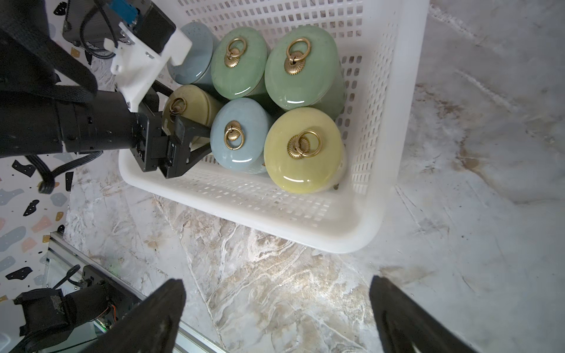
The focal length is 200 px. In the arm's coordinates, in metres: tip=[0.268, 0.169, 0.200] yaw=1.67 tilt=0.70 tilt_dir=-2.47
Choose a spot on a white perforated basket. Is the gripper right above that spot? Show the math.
White perforated basket: pixel (332, 221)
Where the gripper would land: (318, 250)
Offset right in the image ≈ 0.008 m
Offset up in the image ≈ 0.021 m
Image right, in the arm's axes = (cos(yaw), sin(yaw)) = (cos(1.67), sin(1.67)) = (-0.099, 0.995)
Image up, in the arm's axes = (-sin(yaw), cos(yaw)) = (-0.995, -0.099)
Move = offset right · image right + offset up · image up = 0.008 · (-0.099, 0.995) + 0.021 · (-0.995, -0.099) = (-0.022, 0.006) m
Target = tip + move = (0.268, 0.169) + (-0.022, 0.006) = (0.246, 0.175) m
Distance to move = √((-0.022)² + 0.006²) = 0.023 m
Lined up (within 0.02 m)? 0.023 ≥ 0.02, so no
